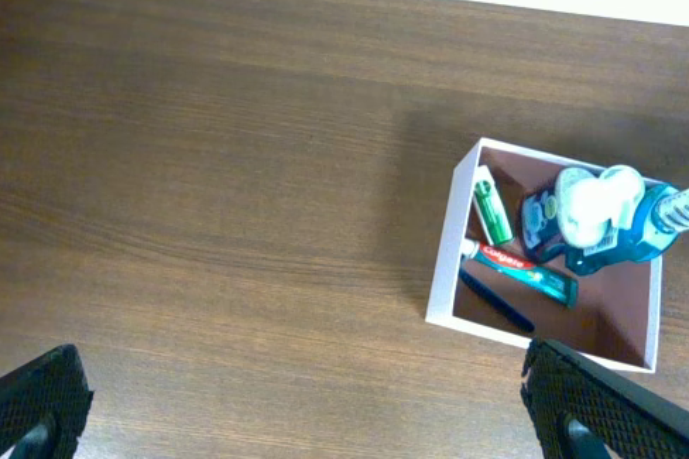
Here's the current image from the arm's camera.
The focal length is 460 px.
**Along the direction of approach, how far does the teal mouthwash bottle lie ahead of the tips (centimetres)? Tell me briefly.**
26.8 centimeters more.

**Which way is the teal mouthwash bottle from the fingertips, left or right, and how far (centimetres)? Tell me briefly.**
29.9 centimeters right.

